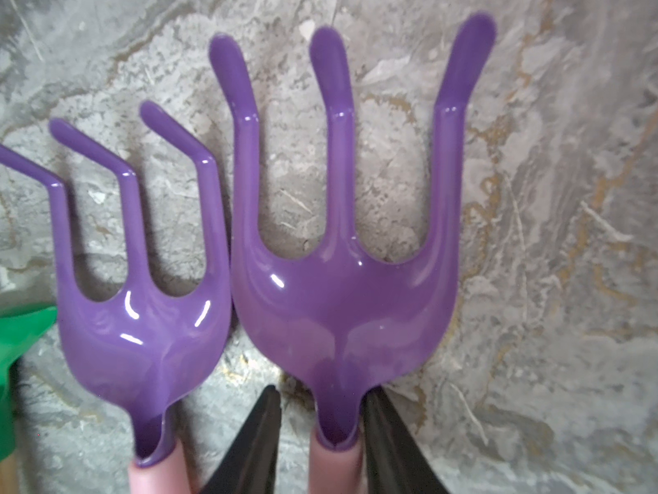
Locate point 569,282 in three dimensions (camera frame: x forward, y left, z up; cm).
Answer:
(8.7, -7.5, -1.0)

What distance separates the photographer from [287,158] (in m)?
0.094

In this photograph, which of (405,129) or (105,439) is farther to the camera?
(105,439)

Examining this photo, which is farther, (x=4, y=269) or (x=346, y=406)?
(x=4, y=269)

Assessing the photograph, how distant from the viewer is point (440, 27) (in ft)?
0.272

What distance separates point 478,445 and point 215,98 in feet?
0.478

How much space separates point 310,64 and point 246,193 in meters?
0.044

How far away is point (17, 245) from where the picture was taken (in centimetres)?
11.5

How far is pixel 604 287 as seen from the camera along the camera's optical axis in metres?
0.086

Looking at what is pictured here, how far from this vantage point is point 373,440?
0.260ft

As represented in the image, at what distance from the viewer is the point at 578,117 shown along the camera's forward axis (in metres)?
0.081

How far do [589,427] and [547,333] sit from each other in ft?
0.106

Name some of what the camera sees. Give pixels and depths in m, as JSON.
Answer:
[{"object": "pink handle", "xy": [336, 473], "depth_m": 0.083}]

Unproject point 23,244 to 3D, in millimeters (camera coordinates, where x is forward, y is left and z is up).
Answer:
(115, 130, 1)

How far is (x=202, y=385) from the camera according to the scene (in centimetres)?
11.1

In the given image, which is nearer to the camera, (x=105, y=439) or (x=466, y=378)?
(x=466, y=378)

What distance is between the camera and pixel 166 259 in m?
0.106

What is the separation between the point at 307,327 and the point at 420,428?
0.185 feet
